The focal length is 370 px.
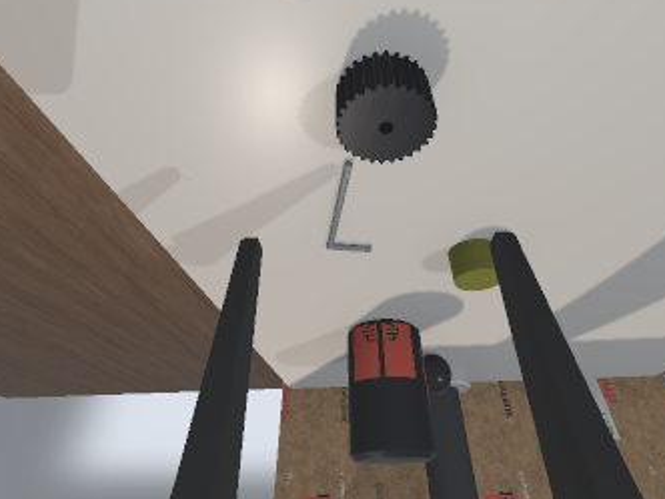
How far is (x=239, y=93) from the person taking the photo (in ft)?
0.498

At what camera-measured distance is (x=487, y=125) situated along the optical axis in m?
0.165

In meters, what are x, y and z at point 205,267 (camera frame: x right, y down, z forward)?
(-0.093, 0.010, 0.285)

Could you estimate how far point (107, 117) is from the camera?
16.4 centimetres

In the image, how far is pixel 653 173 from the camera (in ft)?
0.629

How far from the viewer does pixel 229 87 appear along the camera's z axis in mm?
149

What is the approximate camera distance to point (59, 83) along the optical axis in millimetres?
149

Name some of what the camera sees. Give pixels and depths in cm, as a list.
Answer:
- cylinder (473,265): 24.0 cm
- can (387,395): 33.5 cm
- hex key (337,215): 22.1 cm
- ball (437,373): 43.9 cm
- gear (383,103): 13.0 cm

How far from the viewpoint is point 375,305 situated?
1.132ft

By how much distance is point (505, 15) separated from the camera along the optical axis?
0.397 ft
